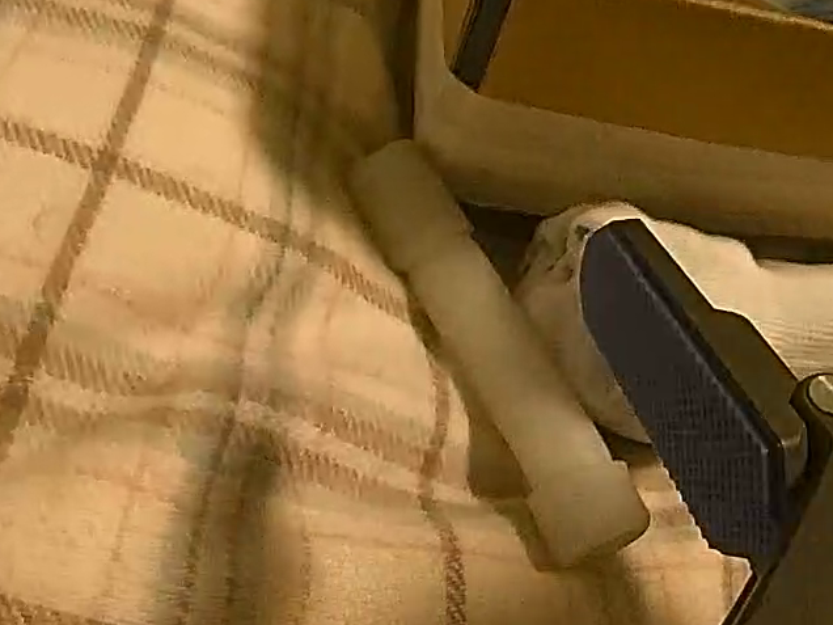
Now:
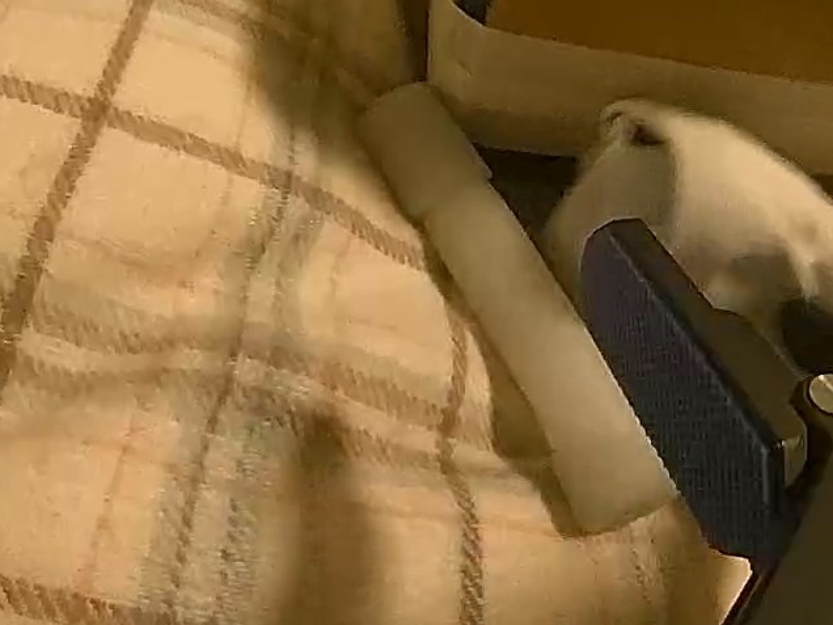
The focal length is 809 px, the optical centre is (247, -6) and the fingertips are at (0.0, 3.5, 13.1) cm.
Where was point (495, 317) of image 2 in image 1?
[476, 365]
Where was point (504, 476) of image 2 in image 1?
[483, 514]
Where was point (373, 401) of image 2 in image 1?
[362, 442]
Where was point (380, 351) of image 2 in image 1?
[367, 396]
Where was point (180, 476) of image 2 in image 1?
[185, 509]
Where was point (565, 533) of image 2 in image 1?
[540, 568]
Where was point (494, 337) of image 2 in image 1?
[475, 383]
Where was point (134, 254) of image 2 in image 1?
[139, 300]
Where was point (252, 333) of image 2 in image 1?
[250, 376]
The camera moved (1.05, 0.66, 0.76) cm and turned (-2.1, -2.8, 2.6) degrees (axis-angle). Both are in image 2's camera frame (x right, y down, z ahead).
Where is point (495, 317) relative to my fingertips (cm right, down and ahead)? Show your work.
In image 1: (476, 365)
Lens distortion: too large to triangulate
Depth by eye ≈ 16.1 cm
Right of the camera ≈ 5.4 cm
Down from the camera ≈ 7.1 cm
From the fingertips = (right, down, depth) - fingertips = (5.4, 7.1, 16.1) - (0.0, 3.5, 13.1) = (5.4, 3.6, 3.0) cm
Would closing now pinch that exact spot? no
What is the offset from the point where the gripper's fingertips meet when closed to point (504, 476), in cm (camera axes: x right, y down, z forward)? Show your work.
In image 1: (483, 514)
Lens distortion: too large to triangulate
Depth by eye ≈ 13.4 cm
Right of the camera ≈ 5.1 cm
Down from the camera ≈ 9.6 cm
From the fingertips = (right, down, depth) - fingertips = (5.1, 9.6, 13.4) - (0.0, 3.5, 13.1) = (5.1, 6.1, 0.3) cm
Would closing now pinch that exact spot? no
